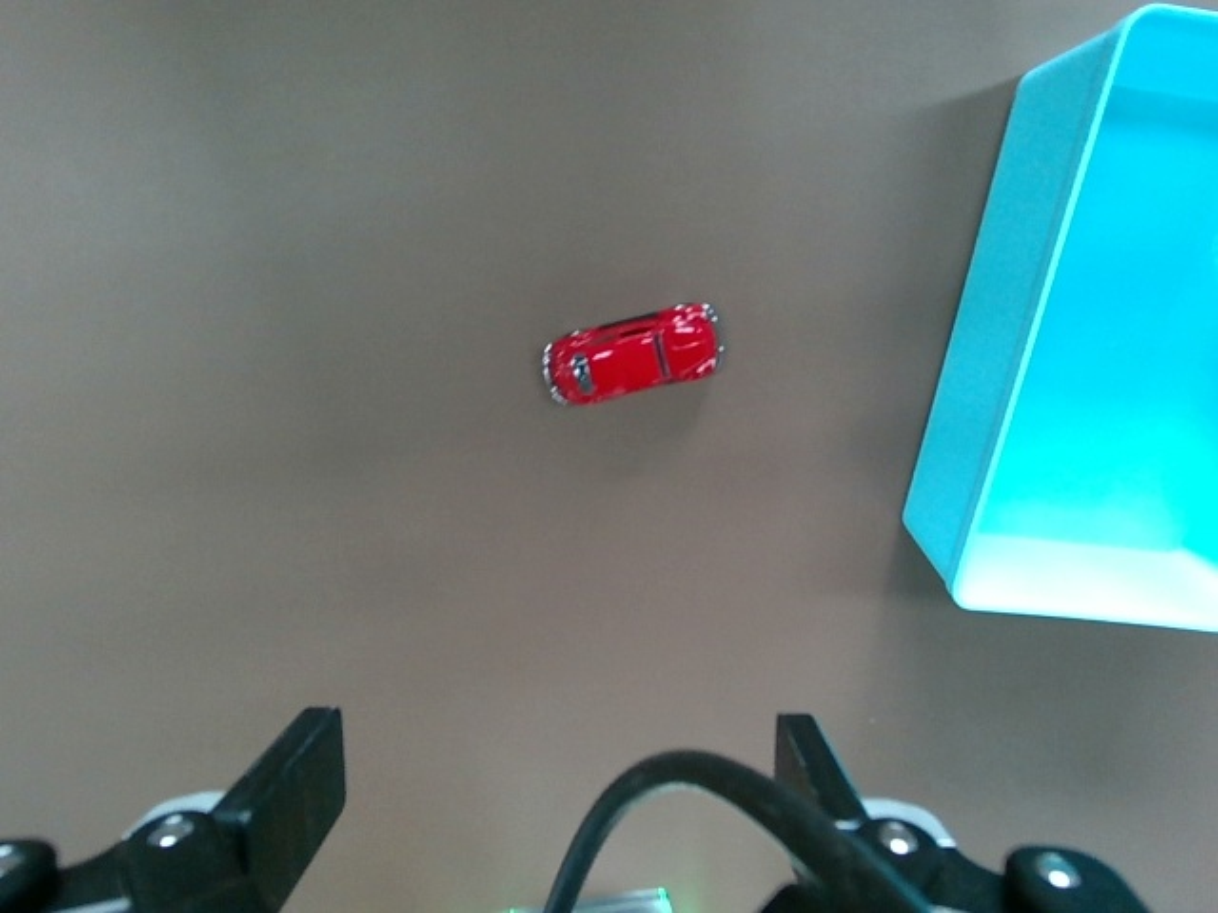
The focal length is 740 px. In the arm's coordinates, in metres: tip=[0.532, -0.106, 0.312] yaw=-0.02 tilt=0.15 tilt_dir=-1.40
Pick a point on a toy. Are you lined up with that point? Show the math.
Toy: pixel (632, 354)
Spot straight below the gripper: (576, 432)
Gap right in the image ≈ 0.031 m
Gap up in the image ≈ 0.054 m
Image right, in the arm's axes = (cos(yaw), sin(yaw)) = (cos(-0.02), sin(-0.02)) = (1.000, -0.020)
Image up, in the arm's axes = (-sin(yaw), cos(yaw)) = (0.020, 1.000)
Move = gap right × image right + gap up × image up = 0.031 × (1.000, -0.020) + 0.054 × (0.020, 1.000) = (0.032, 0.053) m
Target = tip + move = (0.532, -0.106) + (0.032, 0.053) = (0.564, -0.053) m
Distance to move = √(0.032² + 0.053²) = 0.062 m
Lined up (within 0.02 m)? 0.062 ≥ 0.02, so no
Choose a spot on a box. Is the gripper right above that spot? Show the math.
Box: pixel (990, 364)
Spot straight below the gripper: (576, 432)
Gap right in the image ≈ 0.214 m
Gap up in the image ≈ 0.047 m
Image right, in the arm's axes = (cos(yaw), sin(yaw)) = (cos(-0.02), sin(-0.02)) = (1.000, -0.020)
Image up, in the arm's axes = (-sin(yaw), cos(yaw)) = (0.020, 1.000)
Move = gap right × image right + gap up × image up = 0.214 × (1.000, -0.020) + 0.047 × (0.020, 1.000) = (0.215, 0.043) m
Target = tip + move = (0.532, -0.106) + (0.215, 0.043) = (0.747, -0.063) m
Distance to move = √(0.215² + 0.043²) = 0.219 m
Lined up (within 0.02 m)? 0.219 ≥ 0.02, so no
